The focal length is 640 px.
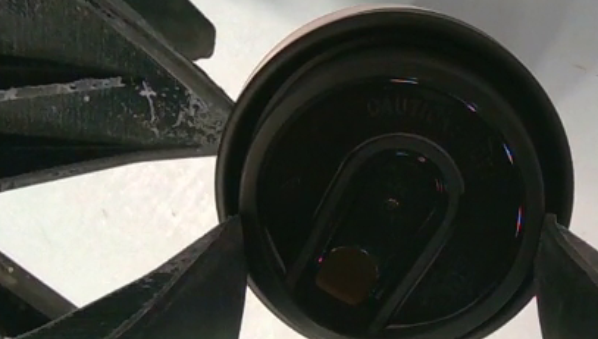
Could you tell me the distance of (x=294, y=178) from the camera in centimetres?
14.8

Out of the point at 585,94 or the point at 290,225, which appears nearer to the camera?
the point at 290,225

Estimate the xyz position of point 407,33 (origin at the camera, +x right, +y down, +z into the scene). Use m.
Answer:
(0.025, -0.031, 0.144)

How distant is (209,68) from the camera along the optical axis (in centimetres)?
28.1

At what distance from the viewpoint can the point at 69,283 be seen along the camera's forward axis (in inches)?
12.60

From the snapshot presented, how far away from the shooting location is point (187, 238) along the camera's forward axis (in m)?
0.301

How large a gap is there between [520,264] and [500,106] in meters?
0.037

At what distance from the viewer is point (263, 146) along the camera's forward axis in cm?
14.6

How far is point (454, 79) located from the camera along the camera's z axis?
13.6cm

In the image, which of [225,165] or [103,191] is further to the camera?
[103,191]

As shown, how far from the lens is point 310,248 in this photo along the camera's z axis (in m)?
0.146

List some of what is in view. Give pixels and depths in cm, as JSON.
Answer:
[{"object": "black lid", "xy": [394, 182], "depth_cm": 14.3}]

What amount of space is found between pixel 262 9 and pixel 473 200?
15.9cm

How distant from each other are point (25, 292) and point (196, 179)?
0.110m

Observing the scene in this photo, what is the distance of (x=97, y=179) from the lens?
1.002ft

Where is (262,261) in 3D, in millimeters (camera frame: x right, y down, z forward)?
(-8, 21, 150)

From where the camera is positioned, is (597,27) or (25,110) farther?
(597,27)

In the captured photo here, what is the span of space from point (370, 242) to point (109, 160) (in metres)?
0.070
